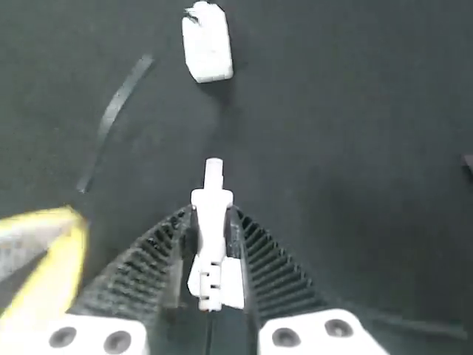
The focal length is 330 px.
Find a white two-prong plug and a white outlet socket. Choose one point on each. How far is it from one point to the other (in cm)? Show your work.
White two-prong plug: pixel (211, 237), depth ≈ 12.2 cm
White outlet socket: pixel (208, 48), depth ≈ 22.8 cm
Difference in the image plane ≈ 10.8 cm
Depth difference = 22.8 - 12.2 = 10.6 cm
Total distance = sqrt(difference in the image plane^2 + depth difference^2) = sqrt(10.8^2 + 10.6^2) = 15.1 cm
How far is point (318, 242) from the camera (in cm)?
22.6
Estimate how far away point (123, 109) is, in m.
0.25
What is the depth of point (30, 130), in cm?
24.9
